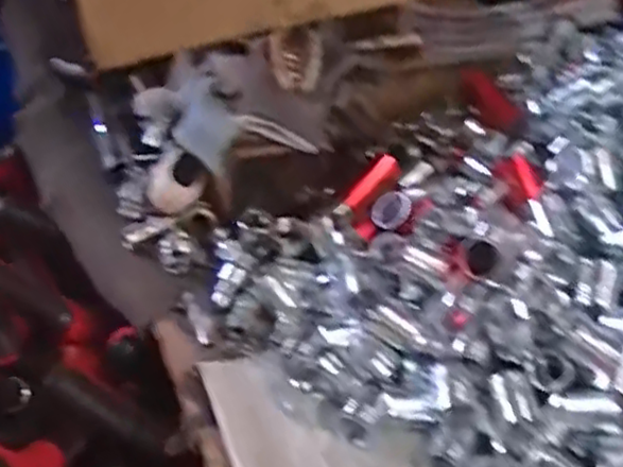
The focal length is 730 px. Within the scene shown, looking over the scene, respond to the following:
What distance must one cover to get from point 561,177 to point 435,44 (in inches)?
10.37

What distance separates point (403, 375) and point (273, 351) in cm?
9.6

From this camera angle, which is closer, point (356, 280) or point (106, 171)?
point (356, 280)

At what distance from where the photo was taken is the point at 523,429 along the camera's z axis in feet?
1.607

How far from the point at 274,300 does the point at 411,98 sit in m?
0.254

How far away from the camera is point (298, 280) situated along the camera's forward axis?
1.957ft

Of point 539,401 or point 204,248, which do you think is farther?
point 204,248

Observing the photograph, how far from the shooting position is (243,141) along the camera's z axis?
59.6 cm

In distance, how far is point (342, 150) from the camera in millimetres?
645

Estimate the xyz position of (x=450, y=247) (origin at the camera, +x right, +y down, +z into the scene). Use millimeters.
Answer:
(103, 11, 542)

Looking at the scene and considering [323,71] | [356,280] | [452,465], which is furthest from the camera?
[323,71]

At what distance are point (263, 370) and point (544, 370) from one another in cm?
20.0

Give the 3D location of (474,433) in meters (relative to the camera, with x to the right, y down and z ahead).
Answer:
(0.110, 0.135, 0.493)

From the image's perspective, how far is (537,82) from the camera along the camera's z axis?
2.256 ft

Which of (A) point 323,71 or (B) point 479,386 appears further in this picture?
(A) point 323,71

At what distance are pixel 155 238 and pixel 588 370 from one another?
1.126ft

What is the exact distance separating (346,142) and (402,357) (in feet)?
0.666

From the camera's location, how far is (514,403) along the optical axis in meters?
0.492

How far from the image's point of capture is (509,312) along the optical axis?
50.8cm

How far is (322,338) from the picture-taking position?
0.561 meters

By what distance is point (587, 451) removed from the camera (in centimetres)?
51.3

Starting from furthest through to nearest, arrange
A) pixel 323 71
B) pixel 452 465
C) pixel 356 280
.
pixel 323 71 → pixel 356 280 → pixel 452 465

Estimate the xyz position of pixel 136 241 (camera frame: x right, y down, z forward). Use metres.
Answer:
(-0.146, 0.007, 0.603)
